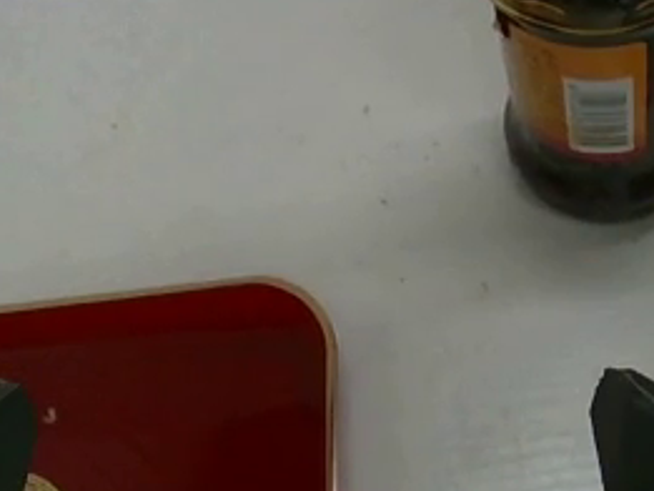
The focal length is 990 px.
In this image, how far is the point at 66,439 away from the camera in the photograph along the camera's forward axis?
1.096 ft

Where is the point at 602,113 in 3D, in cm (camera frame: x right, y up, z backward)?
(7.4, 3.5, -26.5)

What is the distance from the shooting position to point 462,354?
314 millimetres

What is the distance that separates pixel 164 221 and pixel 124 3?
0.11 m

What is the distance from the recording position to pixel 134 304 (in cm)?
33.6

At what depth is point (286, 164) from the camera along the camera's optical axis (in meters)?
0.36

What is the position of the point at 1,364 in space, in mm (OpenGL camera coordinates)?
(-117, -43, -354)

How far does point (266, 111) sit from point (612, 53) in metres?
0.16

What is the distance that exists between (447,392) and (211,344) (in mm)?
82

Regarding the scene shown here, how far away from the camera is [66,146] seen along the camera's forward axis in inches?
15.60

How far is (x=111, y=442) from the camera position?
32.9 cm

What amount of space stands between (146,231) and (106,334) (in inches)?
1.71

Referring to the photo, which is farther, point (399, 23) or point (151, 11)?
point (151, 11)

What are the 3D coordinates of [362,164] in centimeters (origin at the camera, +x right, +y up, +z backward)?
(1.3, 2.9, -35.6)

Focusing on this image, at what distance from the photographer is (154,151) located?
38.4 centimetres

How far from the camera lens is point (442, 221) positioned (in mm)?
337

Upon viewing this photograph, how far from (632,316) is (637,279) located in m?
0.01

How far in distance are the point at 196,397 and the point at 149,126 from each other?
4.66 inches

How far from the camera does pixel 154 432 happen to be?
0.33m
